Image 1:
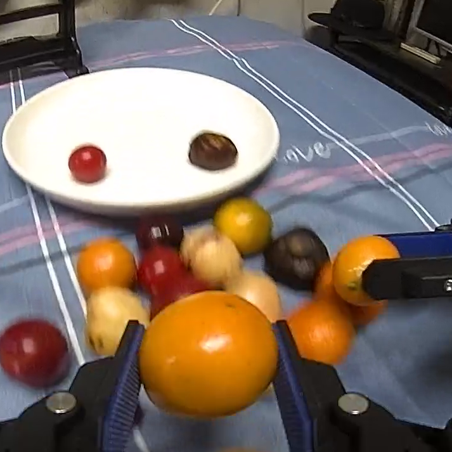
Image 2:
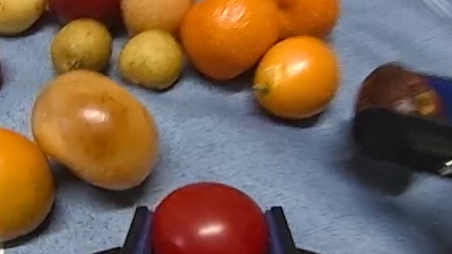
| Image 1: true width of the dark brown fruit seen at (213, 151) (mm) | 42 |
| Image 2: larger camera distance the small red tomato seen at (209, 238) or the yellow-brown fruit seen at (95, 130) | yellow-brown fruit |
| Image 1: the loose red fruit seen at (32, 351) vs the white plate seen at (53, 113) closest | loose red fruit |
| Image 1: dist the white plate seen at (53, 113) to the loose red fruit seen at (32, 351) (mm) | 282 |
